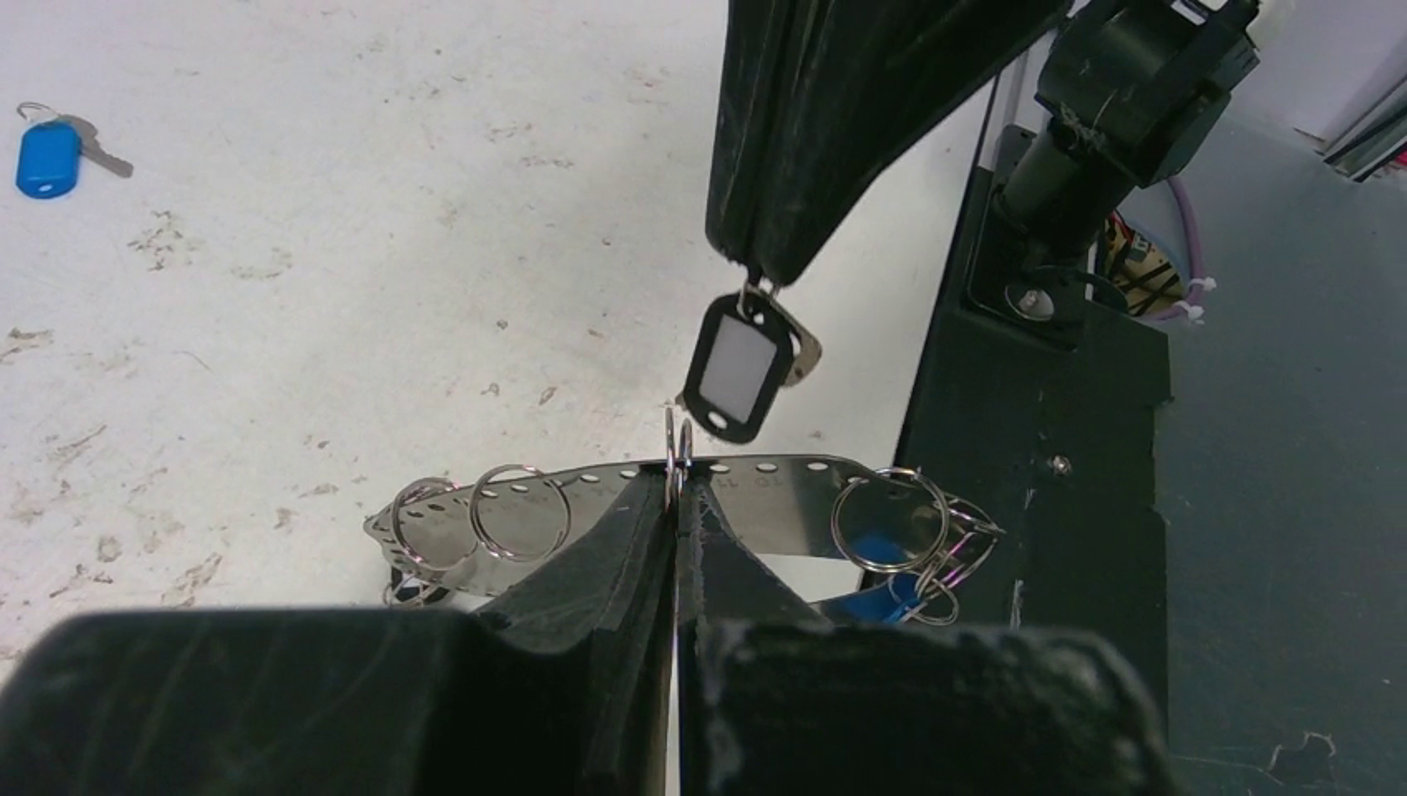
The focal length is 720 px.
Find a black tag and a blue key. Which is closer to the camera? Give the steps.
Black tag: at (740, 368), depth ≈ 15.6 cm
Blue key: at (45, 174), depth ≈ 32.9 cm
Compare the depths: 15.6 < 32.9
Closer to the camera: black tag
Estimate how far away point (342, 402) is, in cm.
29.9
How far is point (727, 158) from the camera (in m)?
0.121
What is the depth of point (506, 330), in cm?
33.6
